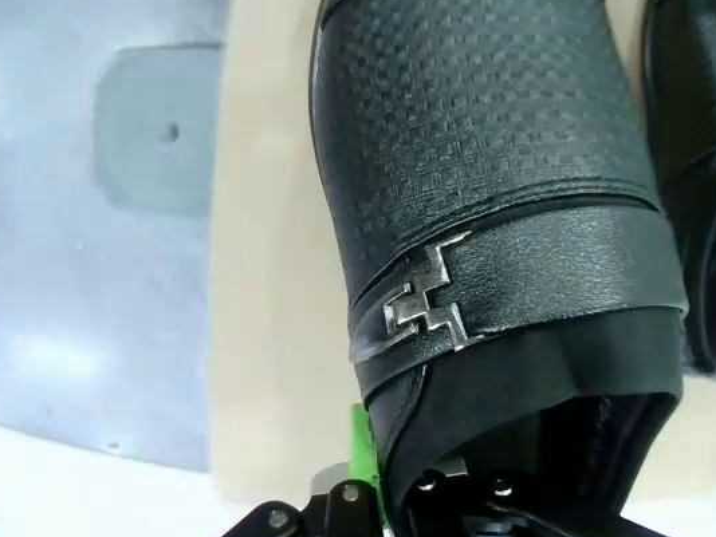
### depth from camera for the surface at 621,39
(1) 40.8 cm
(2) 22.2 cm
2

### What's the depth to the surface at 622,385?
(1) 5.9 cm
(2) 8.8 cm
2

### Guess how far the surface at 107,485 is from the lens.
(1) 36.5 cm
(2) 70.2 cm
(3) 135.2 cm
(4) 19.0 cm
3

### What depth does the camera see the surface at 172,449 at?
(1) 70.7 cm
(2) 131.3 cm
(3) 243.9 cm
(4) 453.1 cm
2

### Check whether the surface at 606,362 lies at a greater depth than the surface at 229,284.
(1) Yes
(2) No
2

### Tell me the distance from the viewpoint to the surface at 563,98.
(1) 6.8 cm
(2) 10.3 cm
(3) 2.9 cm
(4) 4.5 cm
2

